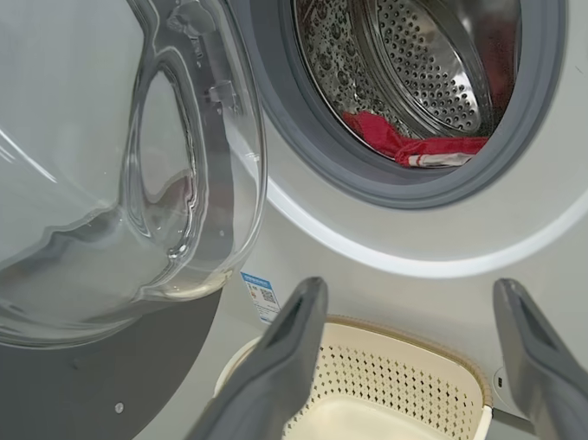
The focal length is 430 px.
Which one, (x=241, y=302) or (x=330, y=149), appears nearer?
(x=330, y=149)

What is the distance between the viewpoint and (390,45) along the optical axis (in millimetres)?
719

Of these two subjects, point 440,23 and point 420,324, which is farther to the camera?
point 440,23

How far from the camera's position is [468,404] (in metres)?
0.430

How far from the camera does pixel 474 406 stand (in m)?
0.419

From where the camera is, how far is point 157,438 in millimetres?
608

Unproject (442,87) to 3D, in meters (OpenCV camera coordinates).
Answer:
(0.248, -0.228, 0.708)

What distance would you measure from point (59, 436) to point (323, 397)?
37.6cm

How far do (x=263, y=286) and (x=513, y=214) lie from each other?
0.395 meters

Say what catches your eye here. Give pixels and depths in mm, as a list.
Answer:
- steel drum (410,45): 703 mm

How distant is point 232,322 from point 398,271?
41.6 cm

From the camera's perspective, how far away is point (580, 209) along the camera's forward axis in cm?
29.8

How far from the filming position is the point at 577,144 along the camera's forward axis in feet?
0.947

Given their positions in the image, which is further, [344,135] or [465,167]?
[344,135]

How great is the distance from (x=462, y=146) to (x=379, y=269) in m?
0.167

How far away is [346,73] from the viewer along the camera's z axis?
68.4 cm

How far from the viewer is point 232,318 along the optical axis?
0.797 m

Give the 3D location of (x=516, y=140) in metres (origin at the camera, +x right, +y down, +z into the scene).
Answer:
(0.174, -0.065, 0.316)
